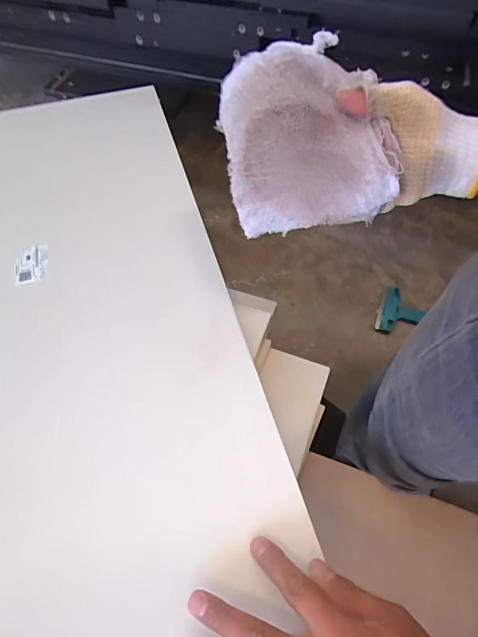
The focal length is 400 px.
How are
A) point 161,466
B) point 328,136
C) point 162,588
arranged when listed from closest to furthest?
point 162,588 → point 328,136 → point 161,466

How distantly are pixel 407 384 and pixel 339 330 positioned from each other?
402mm

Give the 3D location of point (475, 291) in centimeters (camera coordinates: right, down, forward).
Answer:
(13.9, -1.6, 23.7)

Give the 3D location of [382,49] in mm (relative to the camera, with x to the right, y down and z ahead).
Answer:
(223, -419, 631)

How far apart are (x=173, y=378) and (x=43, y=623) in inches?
9.09

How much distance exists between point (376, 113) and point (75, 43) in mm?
792

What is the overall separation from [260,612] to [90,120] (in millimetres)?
669

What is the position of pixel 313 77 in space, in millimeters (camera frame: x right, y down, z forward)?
(68, -219, 369)

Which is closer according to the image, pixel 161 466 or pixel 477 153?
pixel 477 153

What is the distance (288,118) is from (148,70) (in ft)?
2.231

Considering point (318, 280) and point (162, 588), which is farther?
point (318, 280)

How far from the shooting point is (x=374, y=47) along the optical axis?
62.9 centimetres

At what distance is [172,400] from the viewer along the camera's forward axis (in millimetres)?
436

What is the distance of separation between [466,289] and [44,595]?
1.295 feet

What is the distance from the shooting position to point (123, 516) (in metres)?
0.376

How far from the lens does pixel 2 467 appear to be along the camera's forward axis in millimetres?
412

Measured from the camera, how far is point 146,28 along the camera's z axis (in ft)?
2.280

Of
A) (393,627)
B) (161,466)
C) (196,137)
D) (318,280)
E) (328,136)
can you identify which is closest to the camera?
(393,627)

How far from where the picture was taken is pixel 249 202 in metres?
0.379

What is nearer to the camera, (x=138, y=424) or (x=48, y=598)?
(x=48, y=598)

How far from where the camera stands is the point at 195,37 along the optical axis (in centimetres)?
69.3

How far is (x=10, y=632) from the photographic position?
311mm

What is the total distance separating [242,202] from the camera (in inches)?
15.04
